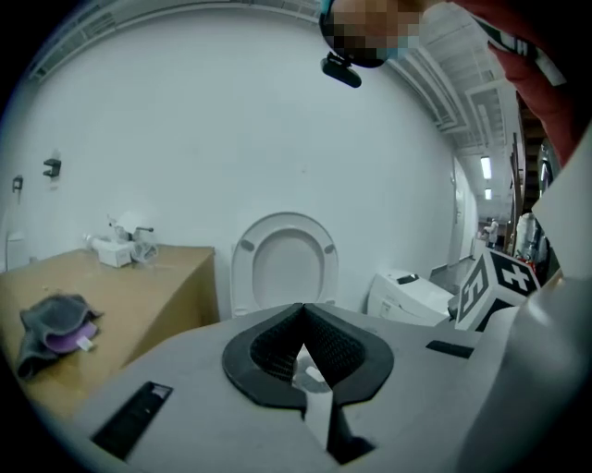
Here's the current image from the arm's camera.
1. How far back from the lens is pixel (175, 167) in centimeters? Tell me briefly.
Roughly 44.4 cm.
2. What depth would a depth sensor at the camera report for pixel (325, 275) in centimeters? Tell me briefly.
Somewhere near 44.8 cm.
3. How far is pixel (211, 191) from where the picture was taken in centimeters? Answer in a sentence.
It's about 51.5 cm away.
